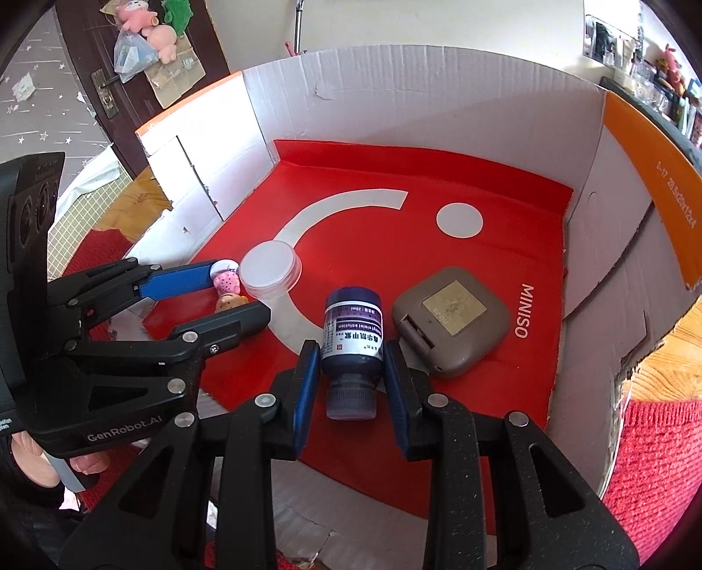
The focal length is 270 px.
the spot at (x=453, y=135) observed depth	15.6 centimetres
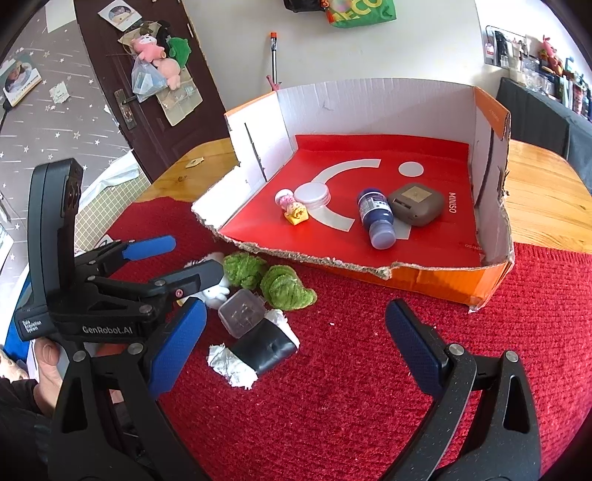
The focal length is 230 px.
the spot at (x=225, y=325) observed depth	16.2 centimetres
